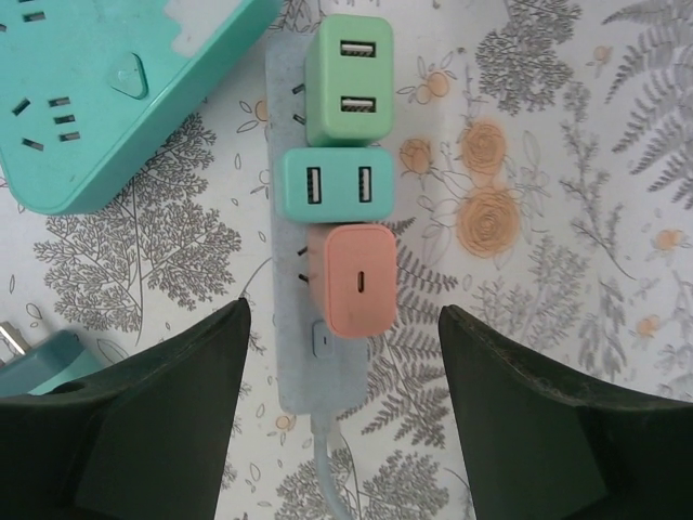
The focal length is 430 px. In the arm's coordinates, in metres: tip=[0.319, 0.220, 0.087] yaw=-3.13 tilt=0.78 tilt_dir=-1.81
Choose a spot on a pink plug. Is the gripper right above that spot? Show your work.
Pink plug: pixel (357, 280)
Going straight down, the gripper lands at: (339, 308)
Error right in the image ≈ 0.007 m
Error up in the image ≈ 0.011 m
Image right, in the arm's axes = (cos(yaw), sin(yaw)) = (cos(-3.13), sin(-3.13)) = (-1.000, -0.012)
Image up, in the arm's axes = (-sin(yaw), cos(yaw)) = (0.012, -1.000)
Move = error right · image right + error up · image up = 0.007 · (-1.000, -0.012) + 0.011 · (0.012, -1.000) = (-0.007, -0.011) m
Target = tip + move = (0.319, 0.220) + (-0.007, -0.011) = (0.312, 0.209) m
Length of the move = √((-0.007)² + (-0.011)²) = 0.013 m
Lined up (within 0.02 m)? 0.013 < 0.02, so yes
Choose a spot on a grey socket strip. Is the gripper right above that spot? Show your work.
Grey socket strip: pixel (292, 368)
Going straight down, the gripper lands at: (339, 308)
Error right in the image ≈ -0.012 m
Error up in the image ≈ -0.038 m
Image right, in the arm's axes = (cos(yaw), sin(yaw)) = (cos(-3.13), sin(-3.13)) = (-1.000, -0.012)
Image up, in the arm's axes = (-sin(yaw), cos(yaw)) = (0.012, -1.000)
Move = error right · image right + error up · image up = -0.012 · (-1.000, -0.012) + (-0.038) · (0.012, -1.000) = (0.012, 0.038) m
Target = tip + move = (0.319, 0.220) + (0.012, 0.038) = (0.331, 0.258) m
Length of the move = √(0.012² + 0.038²) = 0.040 m
Lined up (within 0.02 m)? 0.040 ≥ 0.02, so no
